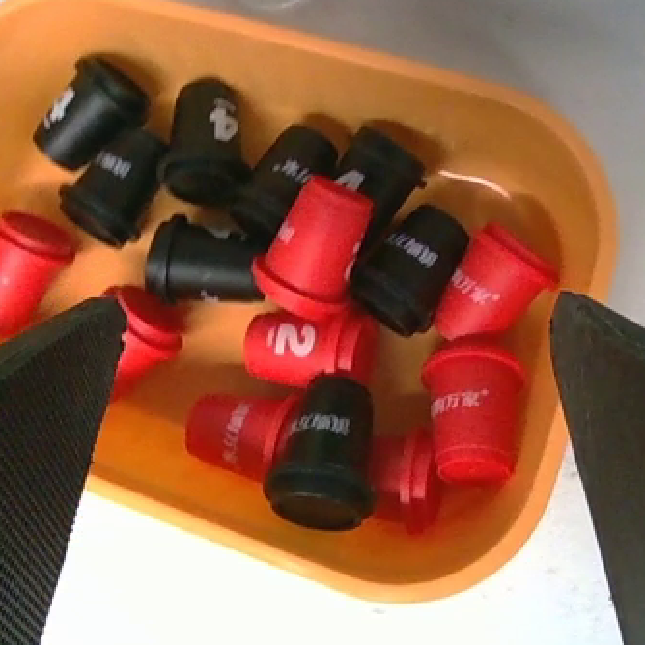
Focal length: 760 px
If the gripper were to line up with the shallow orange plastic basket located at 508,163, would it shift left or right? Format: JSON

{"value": "right"}

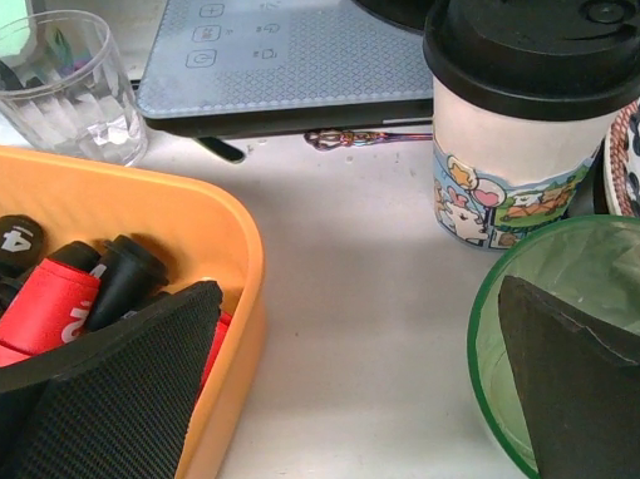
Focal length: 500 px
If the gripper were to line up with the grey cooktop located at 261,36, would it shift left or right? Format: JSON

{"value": "left"}

